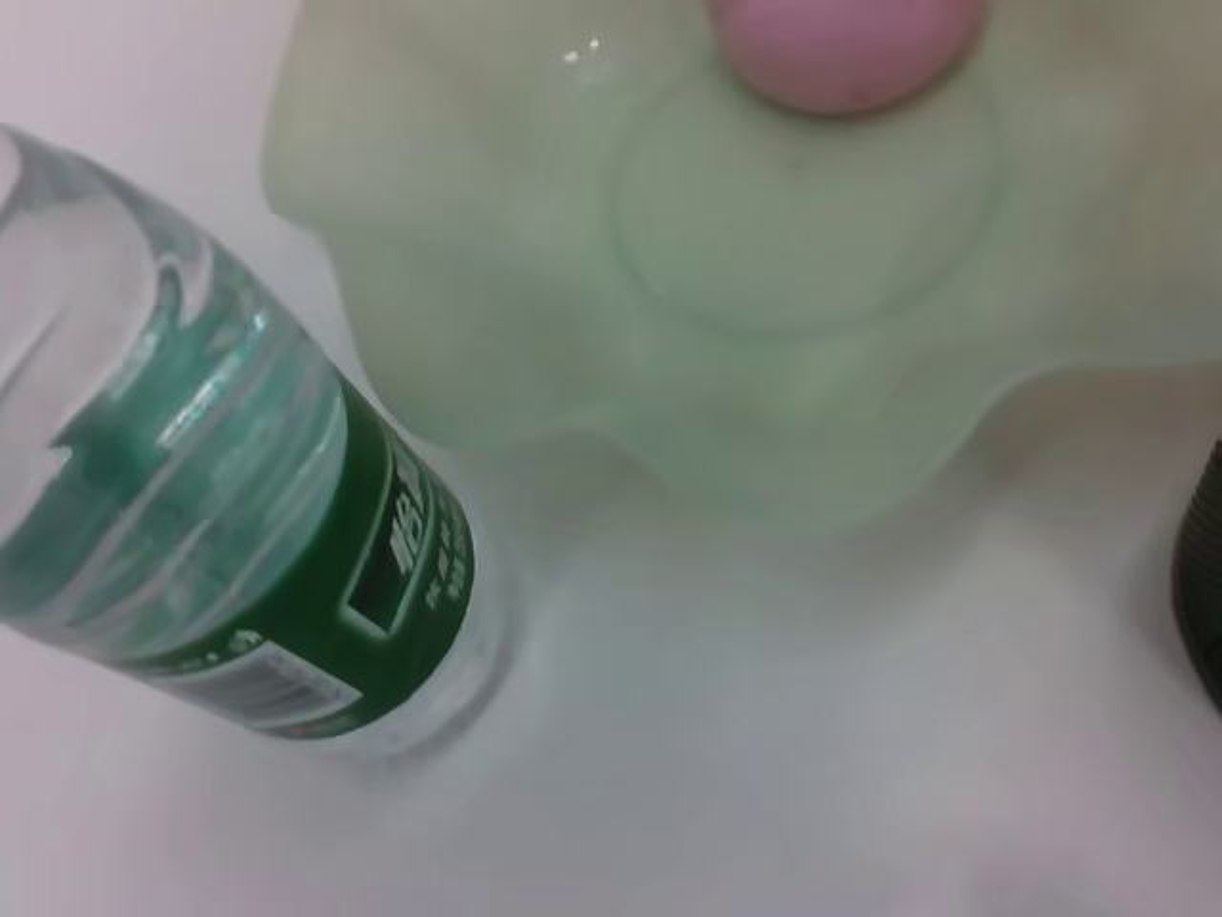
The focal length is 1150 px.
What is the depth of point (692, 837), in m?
0.215
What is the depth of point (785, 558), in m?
0.235
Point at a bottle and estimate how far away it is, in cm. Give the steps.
Position in the image: (222, 533)
Endpoints: (135, 674), (285, 312)
Span in the image = sqrt((285 - 135)**2 + (674 - 312)**2) = 392 px
Physical span ~ 5.7 cm
Distance = focal length * physical span / span in the image = 1150 * 5.7 / 392 = 16.7 cm
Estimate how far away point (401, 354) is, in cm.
22.3
